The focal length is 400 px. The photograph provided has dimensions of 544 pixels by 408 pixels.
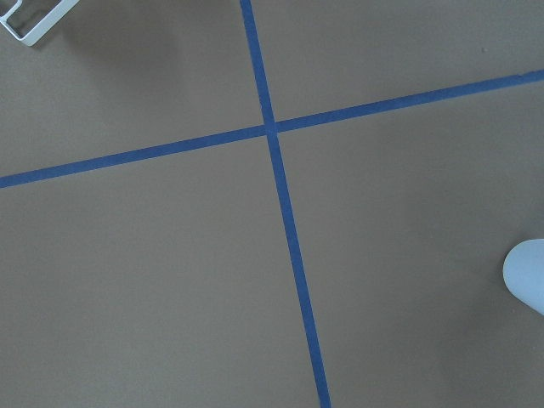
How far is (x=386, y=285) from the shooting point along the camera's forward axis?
0.363 meters

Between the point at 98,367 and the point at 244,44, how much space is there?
328 millimetres

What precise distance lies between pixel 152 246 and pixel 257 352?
13.7cm

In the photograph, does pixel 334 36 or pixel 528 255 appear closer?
pixel 528 255

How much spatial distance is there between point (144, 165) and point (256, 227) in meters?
0.118

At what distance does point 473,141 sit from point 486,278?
4.95 inches

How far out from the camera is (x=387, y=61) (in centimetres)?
36.1

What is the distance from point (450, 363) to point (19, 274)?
15.99 inches

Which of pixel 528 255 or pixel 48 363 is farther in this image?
pixel 48 363

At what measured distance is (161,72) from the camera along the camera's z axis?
0.363 meters

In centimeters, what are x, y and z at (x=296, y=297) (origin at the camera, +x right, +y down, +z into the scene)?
(2.2, 8.4, 36.4)

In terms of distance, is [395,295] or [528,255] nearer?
[528,255]

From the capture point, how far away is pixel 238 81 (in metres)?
0.363

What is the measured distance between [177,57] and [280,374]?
30.7 centimetres

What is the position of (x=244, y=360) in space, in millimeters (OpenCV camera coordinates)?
(-26, 143, 365)

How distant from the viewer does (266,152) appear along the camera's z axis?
0.363 metres

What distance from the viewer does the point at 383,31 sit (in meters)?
0.361

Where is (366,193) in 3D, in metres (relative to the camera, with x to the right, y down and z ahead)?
(0.086, -0.012, 0.362)

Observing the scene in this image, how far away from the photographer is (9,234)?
36.7 centimetres

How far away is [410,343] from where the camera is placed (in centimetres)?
36.3

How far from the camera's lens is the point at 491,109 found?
1.182ft
